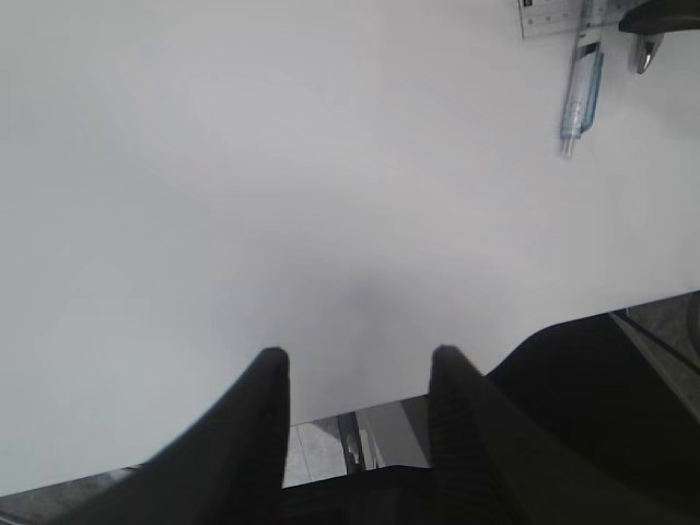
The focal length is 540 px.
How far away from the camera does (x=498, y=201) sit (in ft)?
0.952

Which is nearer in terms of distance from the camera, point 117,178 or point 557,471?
point 557,471

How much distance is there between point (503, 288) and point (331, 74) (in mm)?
148

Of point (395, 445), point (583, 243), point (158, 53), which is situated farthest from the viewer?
point (395, 445)

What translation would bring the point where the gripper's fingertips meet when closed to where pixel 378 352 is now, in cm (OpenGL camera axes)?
(1.4, -2.9, -18.1)

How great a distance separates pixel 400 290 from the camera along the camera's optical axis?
295 millimetres

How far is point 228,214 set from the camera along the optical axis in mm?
278

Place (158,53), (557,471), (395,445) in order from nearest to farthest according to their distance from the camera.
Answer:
(557,471) < (158,53) < (395,445)

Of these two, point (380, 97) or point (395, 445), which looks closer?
point (380, 97)

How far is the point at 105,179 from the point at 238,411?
0.215 m

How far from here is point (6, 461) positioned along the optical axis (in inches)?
11.69

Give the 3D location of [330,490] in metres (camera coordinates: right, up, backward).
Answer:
(-0.012, -0.149, -0.329)

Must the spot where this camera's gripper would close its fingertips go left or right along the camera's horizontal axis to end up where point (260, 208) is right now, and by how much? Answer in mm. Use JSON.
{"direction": "left", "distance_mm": 49}

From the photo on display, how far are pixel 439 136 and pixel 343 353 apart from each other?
12.9 centimetres

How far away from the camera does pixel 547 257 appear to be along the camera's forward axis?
0.984 feet

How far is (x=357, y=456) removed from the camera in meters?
0.966

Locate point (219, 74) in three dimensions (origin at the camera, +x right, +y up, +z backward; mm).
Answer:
(-64, 83, -263)

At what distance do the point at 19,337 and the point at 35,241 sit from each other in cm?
5.3

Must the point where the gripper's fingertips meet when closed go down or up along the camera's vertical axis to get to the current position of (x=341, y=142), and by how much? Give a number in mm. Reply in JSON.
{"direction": "up", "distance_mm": 84}

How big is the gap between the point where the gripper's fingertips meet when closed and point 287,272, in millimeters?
171

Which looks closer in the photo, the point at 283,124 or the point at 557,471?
the point at 557,471

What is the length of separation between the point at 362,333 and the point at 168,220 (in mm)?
119

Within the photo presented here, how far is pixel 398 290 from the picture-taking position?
0.969ft

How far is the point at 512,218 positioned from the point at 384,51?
0.363 feet

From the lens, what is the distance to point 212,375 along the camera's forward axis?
29.6cm

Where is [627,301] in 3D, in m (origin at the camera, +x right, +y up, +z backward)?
(0.158, -0.032, -0.311)

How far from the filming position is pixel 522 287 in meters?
0.302
